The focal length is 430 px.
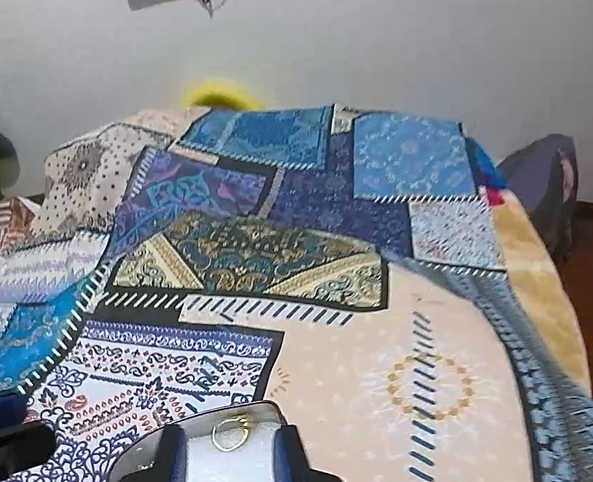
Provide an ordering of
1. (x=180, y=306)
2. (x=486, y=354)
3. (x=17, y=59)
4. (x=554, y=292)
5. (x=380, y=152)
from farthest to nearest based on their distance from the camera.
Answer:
(x=17, y=59), (x=380, y=152), (x=554, y=292), (x=180, y=306), (x=486, y=354)

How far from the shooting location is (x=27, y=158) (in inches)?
61.51

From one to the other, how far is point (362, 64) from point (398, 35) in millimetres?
163

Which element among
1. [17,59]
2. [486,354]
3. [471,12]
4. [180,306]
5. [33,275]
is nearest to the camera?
[486,354]

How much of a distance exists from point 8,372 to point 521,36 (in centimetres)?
161.0

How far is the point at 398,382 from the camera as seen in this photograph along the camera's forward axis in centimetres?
25.3

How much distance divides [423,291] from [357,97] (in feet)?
3.942

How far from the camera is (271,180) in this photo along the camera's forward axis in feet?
2.296

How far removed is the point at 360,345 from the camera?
0.290 meters

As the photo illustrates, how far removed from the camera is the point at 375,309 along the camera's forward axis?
325 mm

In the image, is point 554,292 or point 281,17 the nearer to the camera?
point 554,292

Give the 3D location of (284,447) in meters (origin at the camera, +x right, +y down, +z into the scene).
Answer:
(-0.002, 0.052, 0.102)

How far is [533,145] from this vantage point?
129.6 centimetres

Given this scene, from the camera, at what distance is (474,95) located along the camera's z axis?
1361mm

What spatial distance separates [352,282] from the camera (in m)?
0.350

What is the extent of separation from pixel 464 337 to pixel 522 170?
122.1 centimetres

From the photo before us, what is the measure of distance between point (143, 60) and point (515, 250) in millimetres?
1320

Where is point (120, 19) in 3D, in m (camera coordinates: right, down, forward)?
(-0.554, -0.801, 1.279)

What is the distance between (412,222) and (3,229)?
97.0 cm

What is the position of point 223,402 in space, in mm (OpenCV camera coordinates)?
(-47, 105, 265)

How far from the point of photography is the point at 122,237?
0.528 meters

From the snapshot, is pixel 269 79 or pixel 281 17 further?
pixel 269 79

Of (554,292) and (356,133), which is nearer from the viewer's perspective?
(554,292)
